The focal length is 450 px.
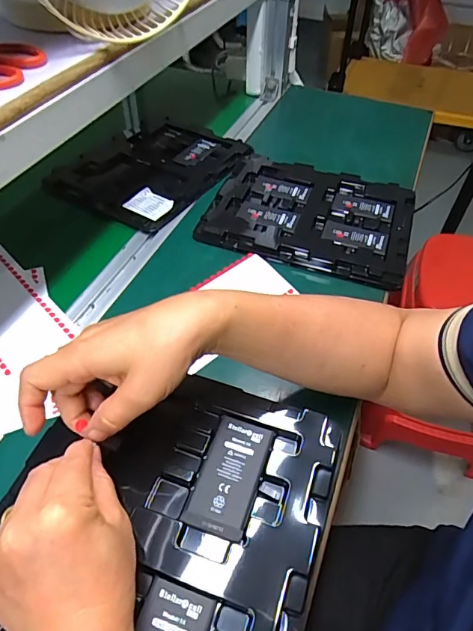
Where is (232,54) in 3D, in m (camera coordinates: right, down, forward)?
(-0.008, -0.515, 0.880)

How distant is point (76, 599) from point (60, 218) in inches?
22.97

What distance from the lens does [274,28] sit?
813mm

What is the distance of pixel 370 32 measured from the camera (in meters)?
2.416

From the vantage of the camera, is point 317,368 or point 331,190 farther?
point 331,190

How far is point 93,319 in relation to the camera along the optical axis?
523mm

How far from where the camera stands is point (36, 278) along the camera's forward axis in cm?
55.4

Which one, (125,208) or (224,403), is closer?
(224,403)

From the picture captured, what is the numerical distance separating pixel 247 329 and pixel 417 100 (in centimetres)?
225.2

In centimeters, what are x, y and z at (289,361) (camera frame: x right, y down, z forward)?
(4.1, 3.6, 35.1)

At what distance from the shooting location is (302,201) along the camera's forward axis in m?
0.652

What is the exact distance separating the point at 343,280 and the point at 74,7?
16.19 inches

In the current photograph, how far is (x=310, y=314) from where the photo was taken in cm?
35.1

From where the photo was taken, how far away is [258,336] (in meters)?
0.328

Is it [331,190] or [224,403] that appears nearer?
[224,403]

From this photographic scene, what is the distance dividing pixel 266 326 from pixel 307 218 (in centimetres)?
33.9

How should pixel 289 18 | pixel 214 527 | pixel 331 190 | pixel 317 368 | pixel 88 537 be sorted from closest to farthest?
pixel 88 537
pixel 214 527
pixel 317 368
pixel 331 190
pixel 289 18

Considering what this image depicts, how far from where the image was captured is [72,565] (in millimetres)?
225

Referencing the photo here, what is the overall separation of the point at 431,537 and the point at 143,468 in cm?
34.0

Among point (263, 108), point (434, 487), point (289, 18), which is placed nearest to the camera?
point (289, 18)

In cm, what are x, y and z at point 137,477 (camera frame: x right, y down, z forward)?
(-8.5, 13.9, 38.8)

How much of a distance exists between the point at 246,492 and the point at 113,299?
0.306 metres

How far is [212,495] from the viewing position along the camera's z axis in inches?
12.96
